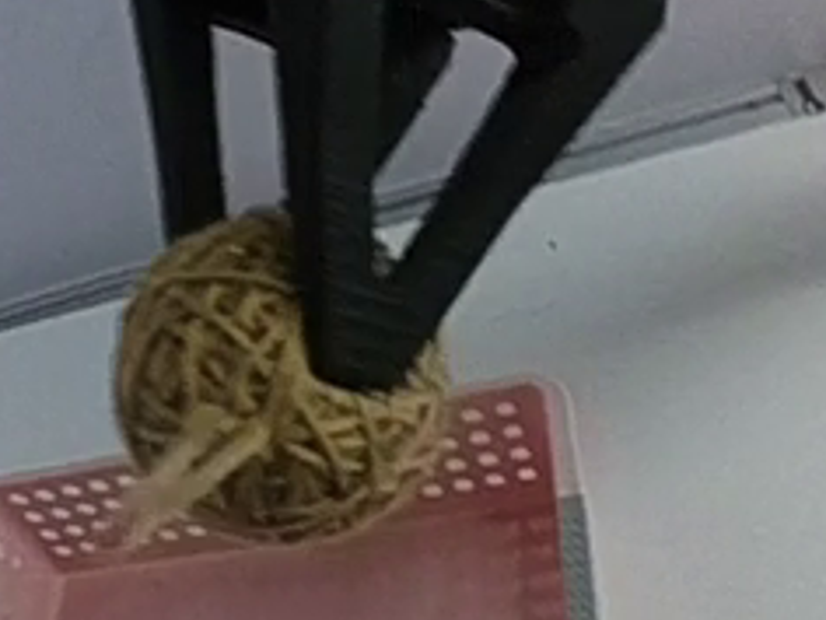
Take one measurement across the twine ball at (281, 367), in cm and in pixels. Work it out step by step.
Real size ≈ 5.1 cm
Edges: (281, 211), (281, 537)
Apparent size = 537 − 211 = 326 px
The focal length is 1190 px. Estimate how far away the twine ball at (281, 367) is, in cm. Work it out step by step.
Depth = focal length × real size ÷ apparent size = 1190 × 5.1 ÷ 326 = 18.6 cm
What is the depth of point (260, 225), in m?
0.187
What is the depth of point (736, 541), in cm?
49.3
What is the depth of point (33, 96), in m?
0.694
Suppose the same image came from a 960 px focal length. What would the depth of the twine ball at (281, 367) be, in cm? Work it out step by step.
Depth = focal length × real size ÷ apparent size = 960 × 5.1 ÷ 326 = 15.0 cm
